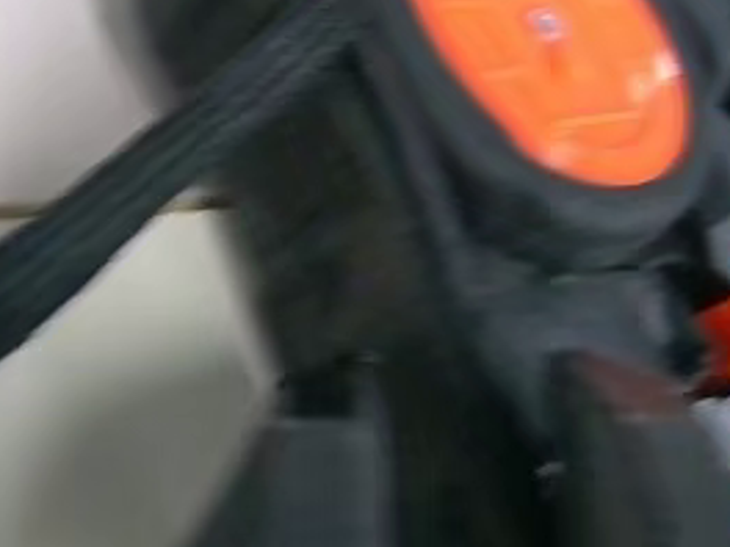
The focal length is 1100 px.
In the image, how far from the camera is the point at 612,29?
0.457 ft

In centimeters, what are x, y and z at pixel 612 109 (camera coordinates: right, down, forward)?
(2.9, -1.9, 13.1)

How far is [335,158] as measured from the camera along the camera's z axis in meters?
0.11

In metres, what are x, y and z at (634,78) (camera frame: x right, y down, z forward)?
(0.033, -0.024, 0.137)

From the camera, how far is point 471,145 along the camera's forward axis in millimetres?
110

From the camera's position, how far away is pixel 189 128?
0.336ft

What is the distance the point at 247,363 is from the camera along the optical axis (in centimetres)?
12.7

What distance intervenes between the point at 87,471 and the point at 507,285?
0.04 metres

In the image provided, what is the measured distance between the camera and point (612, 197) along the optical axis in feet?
0.40

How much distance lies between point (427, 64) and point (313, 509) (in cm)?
5.3

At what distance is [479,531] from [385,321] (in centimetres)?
2.3

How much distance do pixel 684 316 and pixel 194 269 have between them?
0.06m

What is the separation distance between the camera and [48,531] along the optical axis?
0.10m

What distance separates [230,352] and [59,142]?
0.100 ft

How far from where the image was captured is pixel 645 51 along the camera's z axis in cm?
14.2

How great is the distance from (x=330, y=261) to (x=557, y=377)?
2.7 cm

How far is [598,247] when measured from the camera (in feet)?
0.39

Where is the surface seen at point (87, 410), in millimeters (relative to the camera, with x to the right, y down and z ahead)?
(-28, 14, 109)
